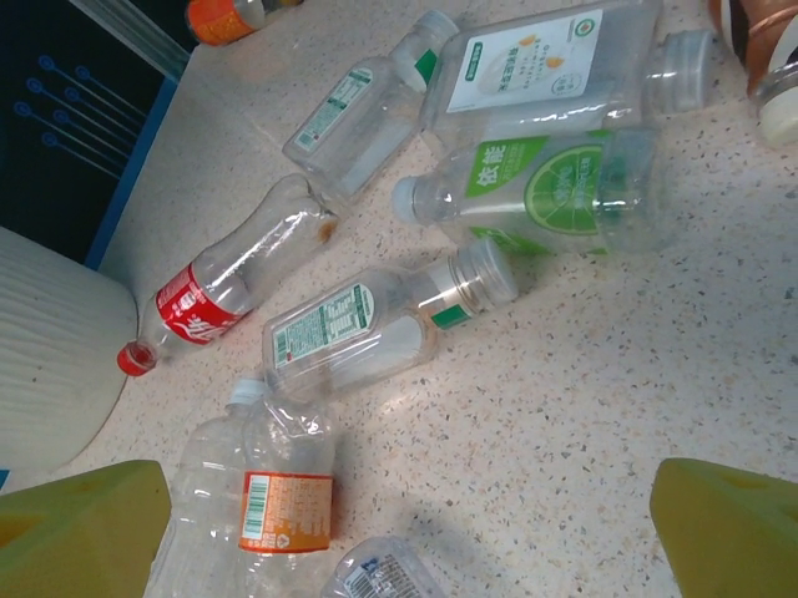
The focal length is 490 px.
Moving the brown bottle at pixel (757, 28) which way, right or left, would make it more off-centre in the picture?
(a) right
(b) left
(a) right
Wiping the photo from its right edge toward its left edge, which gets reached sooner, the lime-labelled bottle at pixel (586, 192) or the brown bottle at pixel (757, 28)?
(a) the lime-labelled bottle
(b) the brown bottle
(b) the brown bottle
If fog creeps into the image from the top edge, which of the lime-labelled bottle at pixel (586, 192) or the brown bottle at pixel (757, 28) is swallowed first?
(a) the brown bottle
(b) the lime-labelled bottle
(a) the brown bottle
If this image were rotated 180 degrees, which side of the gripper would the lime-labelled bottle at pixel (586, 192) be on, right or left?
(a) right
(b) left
(b) left
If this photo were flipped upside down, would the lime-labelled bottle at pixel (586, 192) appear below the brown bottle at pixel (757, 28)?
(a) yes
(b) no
(b) no
